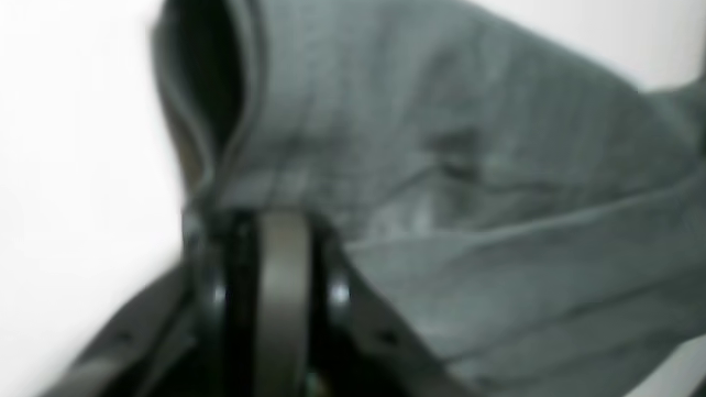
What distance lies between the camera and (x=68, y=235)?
0.106 metres

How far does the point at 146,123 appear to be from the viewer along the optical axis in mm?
115

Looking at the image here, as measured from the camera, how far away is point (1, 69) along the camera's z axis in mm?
99

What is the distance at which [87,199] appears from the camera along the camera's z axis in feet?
0.357

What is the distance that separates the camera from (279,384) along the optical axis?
93 millimetres

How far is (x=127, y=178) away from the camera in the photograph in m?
0.113

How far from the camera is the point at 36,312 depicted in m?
0.102
